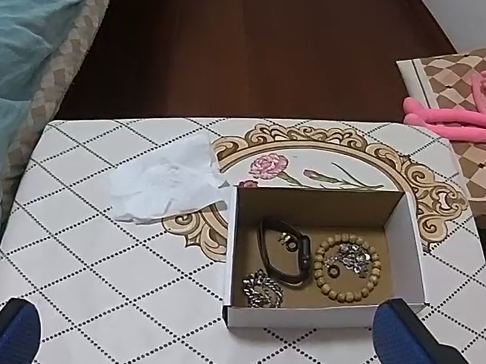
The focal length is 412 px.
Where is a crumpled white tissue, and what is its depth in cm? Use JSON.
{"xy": [165, 180], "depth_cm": 47.5}
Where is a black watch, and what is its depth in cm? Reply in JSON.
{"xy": [285, 257], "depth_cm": 41.7}
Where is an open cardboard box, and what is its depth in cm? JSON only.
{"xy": [409, 257], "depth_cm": 35.4}
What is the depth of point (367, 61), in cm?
127.3
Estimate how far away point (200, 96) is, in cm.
119.8
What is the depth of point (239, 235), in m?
0.433
